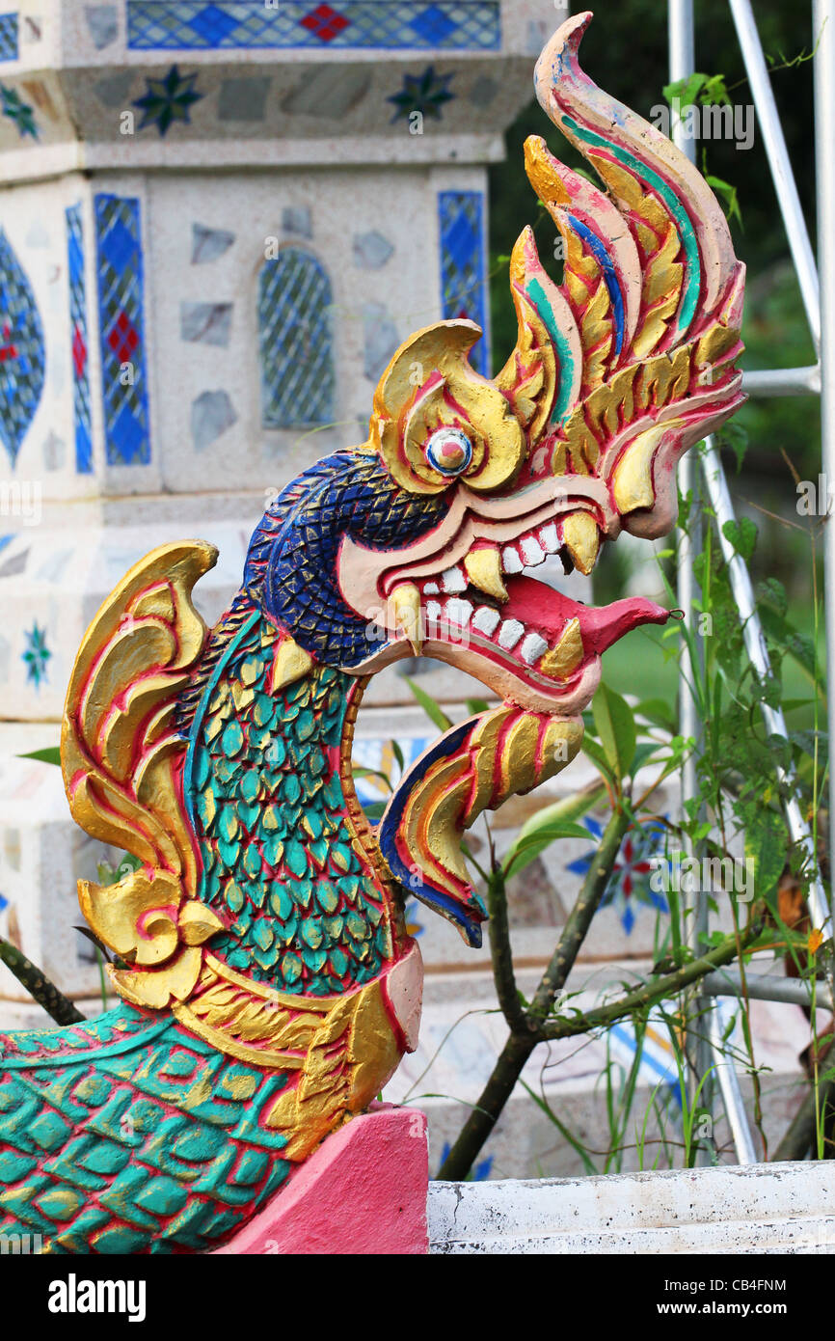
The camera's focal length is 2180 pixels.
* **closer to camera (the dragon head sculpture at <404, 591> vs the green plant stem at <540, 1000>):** the dragon head sculpture
